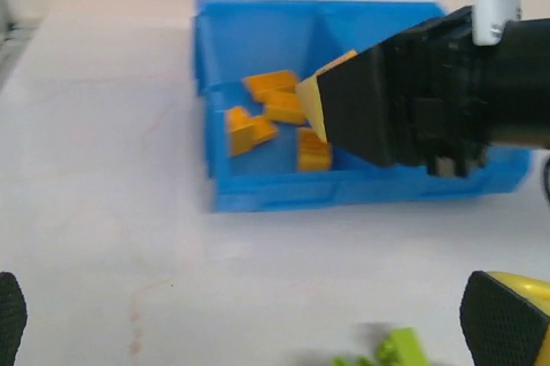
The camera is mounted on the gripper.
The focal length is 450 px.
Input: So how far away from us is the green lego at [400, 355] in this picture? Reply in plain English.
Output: About 31.1 centimetres.
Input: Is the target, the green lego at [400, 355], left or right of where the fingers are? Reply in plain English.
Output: Looks like right.
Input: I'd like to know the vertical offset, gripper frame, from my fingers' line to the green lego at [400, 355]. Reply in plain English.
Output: Approximately 20.5 centimetres down.
